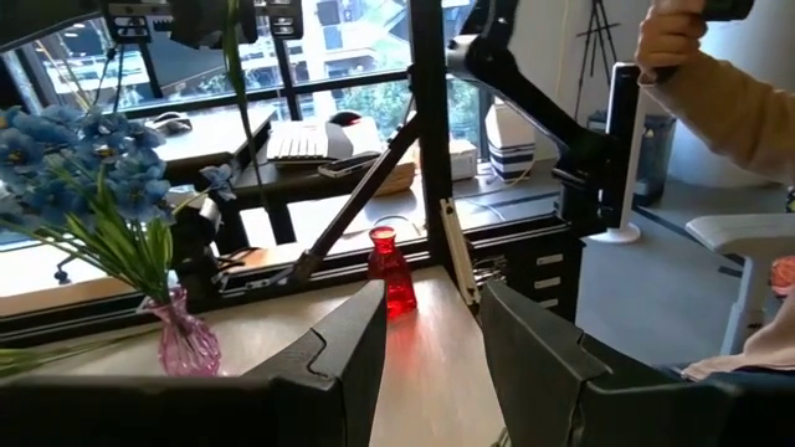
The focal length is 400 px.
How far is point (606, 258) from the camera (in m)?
2.34
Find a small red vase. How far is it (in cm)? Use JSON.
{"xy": [398, 277], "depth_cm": 52.6}
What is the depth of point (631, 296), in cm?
199.8
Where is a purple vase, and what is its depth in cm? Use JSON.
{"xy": [186, 345], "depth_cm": 42.4}
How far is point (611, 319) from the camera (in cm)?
185.9
